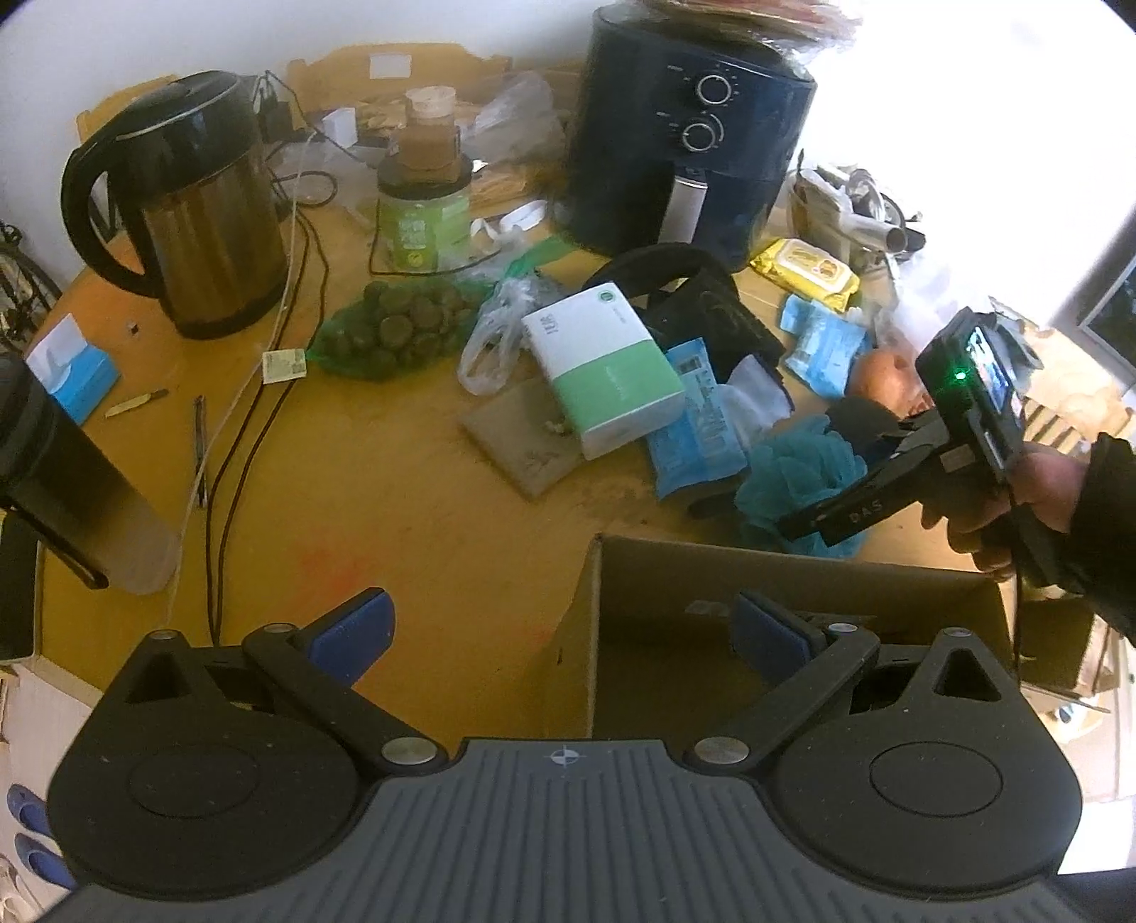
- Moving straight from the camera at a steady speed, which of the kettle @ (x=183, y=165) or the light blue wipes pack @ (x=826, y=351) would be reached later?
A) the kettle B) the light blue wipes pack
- B) the light blue wipes pack
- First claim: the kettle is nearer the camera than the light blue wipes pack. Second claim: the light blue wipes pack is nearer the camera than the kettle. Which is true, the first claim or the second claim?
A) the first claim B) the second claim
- A) the first claim
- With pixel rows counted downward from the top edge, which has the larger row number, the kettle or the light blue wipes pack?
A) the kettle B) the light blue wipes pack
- B) the light blue wipes pack
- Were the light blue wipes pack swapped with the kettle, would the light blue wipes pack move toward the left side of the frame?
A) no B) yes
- B) yes
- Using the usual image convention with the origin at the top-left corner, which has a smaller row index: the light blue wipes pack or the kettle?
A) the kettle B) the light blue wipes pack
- A) the kettle
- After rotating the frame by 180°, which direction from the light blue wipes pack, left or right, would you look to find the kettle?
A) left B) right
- B) right
